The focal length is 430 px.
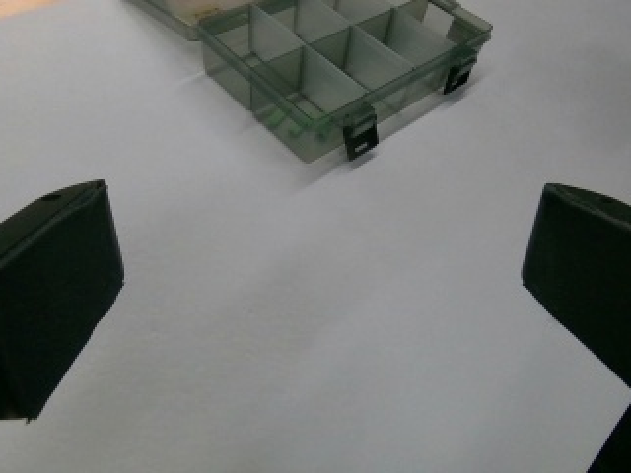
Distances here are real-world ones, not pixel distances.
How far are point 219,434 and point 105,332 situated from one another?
0.078 metres

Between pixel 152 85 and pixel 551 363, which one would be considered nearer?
pixel 551 363

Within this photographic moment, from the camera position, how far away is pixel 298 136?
0.278 metres

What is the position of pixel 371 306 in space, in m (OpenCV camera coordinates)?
(0.031, 0.039, 0.239)

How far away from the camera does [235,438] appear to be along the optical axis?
0.632 ft

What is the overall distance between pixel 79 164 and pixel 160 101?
0.078m

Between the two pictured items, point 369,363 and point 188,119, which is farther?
point 188,119

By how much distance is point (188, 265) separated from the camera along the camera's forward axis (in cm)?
23.8

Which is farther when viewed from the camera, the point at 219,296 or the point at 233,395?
the point at 219,296

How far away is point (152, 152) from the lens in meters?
0.282

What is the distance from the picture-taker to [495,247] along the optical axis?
0.899ft

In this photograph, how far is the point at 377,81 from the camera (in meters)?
0.333

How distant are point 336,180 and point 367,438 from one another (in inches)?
6.27

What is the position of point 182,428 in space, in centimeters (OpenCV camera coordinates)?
(-6.1, 8.8, 19.2)

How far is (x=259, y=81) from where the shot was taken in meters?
0.279

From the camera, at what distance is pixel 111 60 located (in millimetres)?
330

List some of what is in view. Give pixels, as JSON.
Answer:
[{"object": "box", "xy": [344, 64]}]

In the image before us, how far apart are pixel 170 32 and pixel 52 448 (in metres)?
0.324
